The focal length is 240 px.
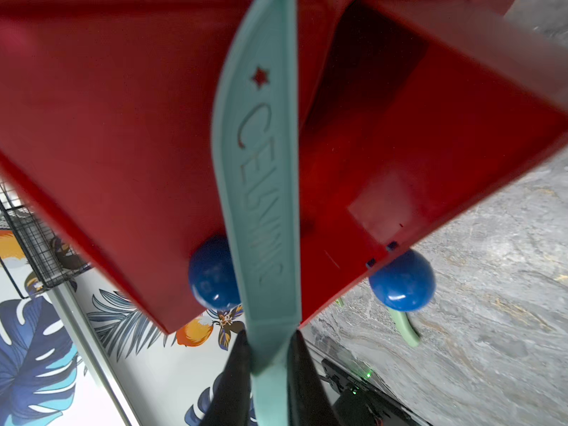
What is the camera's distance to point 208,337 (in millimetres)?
600

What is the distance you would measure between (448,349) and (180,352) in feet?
1.79

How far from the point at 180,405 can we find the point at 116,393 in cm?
14.9

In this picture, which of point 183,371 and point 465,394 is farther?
point 183,371

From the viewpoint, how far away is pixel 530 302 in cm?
19.0

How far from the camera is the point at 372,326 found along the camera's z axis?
353mm

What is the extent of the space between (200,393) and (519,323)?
0.64m

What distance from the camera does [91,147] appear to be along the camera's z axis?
47 mm

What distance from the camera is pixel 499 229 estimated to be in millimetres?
185

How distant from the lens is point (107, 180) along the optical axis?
0.05 meters

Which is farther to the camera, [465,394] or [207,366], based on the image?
[207,366]

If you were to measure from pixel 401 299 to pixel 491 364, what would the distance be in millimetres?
216

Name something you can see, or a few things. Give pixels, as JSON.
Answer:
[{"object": "teal-blue fruit knife", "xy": [262, 177]}]

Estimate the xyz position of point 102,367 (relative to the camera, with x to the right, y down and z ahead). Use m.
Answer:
(-0.364, 0.288, 0.460)

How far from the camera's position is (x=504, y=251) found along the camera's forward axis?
18.9cm

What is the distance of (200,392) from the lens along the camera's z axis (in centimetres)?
58.0

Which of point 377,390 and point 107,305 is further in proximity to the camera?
point 107,305

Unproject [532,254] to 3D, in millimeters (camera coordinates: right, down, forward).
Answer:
(173, 27, 177)
